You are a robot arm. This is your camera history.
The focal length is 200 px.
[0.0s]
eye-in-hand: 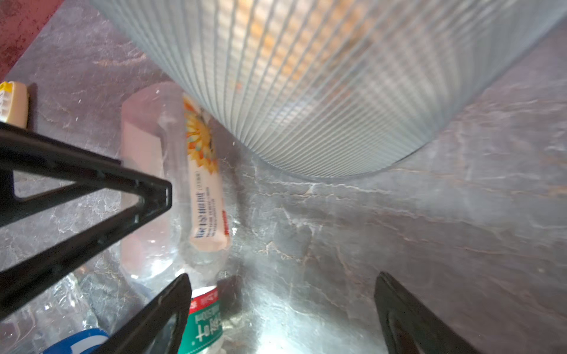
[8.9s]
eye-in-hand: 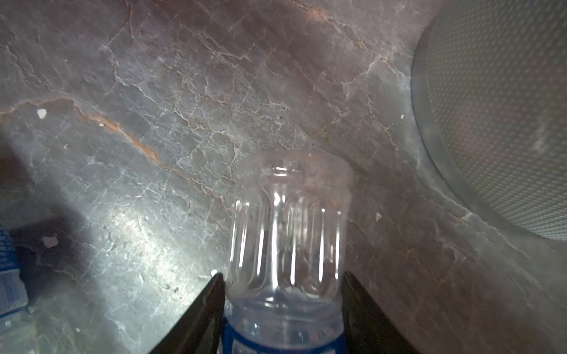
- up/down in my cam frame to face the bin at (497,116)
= up
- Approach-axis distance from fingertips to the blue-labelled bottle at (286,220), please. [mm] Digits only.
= 45
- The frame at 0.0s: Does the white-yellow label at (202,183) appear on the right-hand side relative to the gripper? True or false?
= False.
